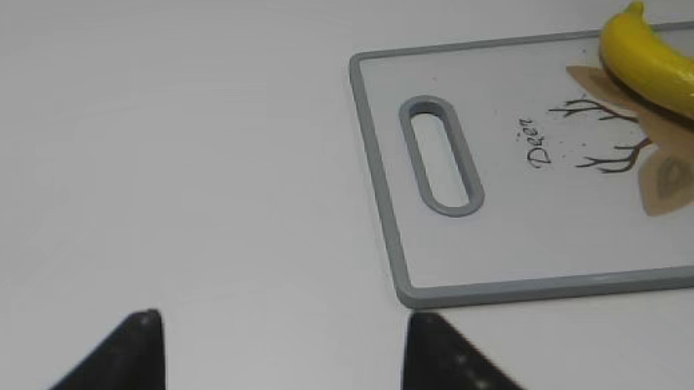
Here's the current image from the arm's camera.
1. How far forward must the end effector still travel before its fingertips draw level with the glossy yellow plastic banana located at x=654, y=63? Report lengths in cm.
34.5 cm
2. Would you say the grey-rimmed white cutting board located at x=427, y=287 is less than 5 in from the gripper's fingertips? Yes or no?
No
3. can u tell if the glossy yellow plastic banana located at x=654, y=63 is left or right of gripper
Right
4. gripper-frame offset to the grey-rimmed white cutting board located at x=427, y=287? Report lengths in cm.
8.7 cm to the right / 11.5 cm down / 23.4 cm forward
